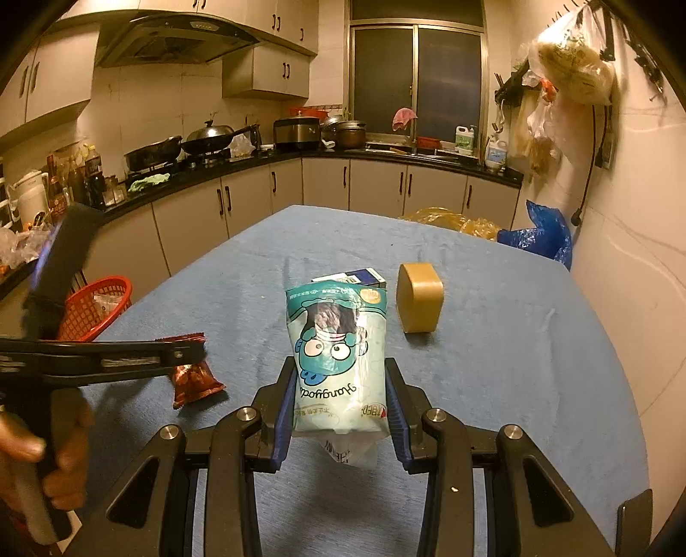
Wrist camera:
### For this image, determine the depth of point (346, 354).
Approximately 0.102m

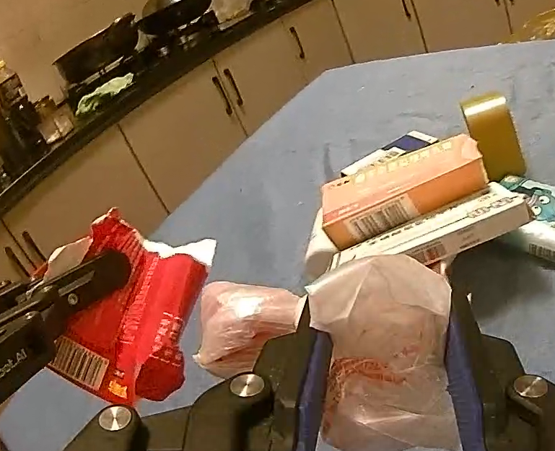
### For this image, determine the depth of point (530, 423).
Approximately 0.066m

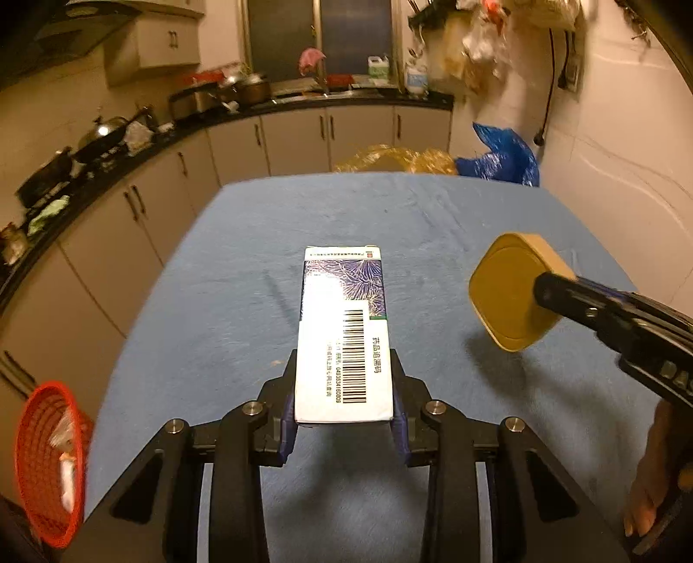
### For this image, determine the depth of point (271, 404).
Approximately 0.080m

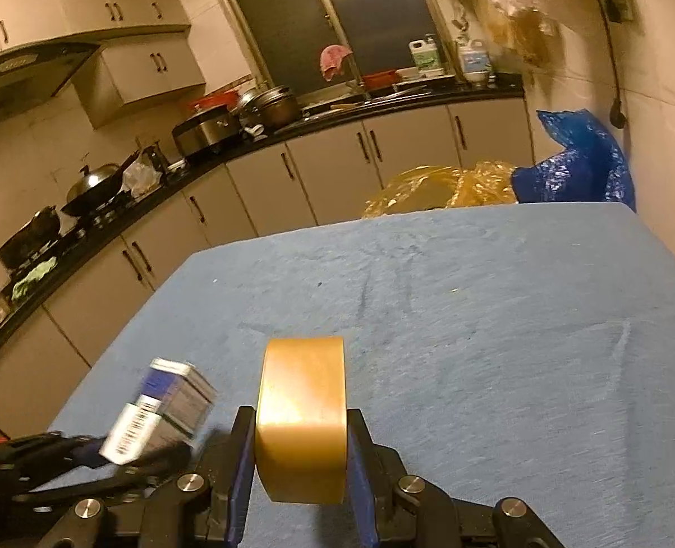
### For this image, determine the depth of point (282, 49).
Approximately 1.783m

